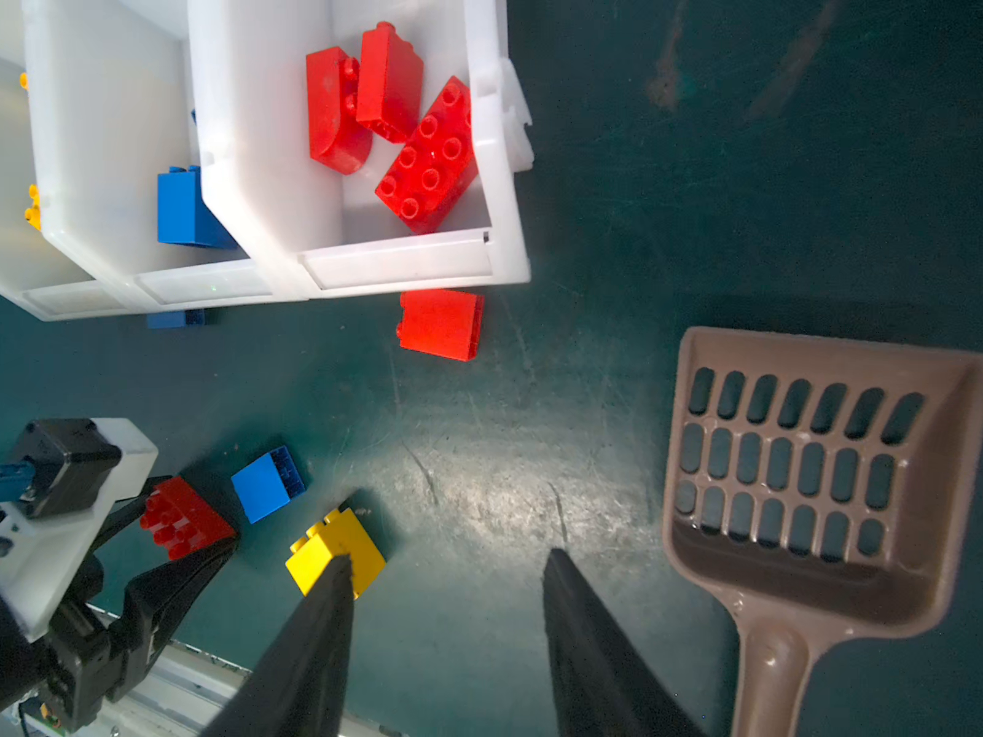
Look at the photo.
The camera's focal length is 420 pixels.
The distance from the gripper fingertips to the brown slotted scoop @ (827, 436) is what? About 17.2 centimeters straight-line.
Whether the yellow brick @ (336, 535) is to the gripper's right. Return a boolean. False
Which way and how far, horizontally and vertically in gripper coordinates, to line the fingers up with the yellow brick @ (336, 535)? Shift 5.6 centimeters left and 11.0 centimeters down.
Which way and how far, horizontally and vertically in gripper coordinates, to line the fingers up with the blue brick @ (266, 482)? Go 10.5 centimeters left and 10.4 centimeters down.
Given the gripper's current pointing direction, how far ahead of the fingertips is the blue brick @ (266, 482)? Roughly 13.5 centimeters.
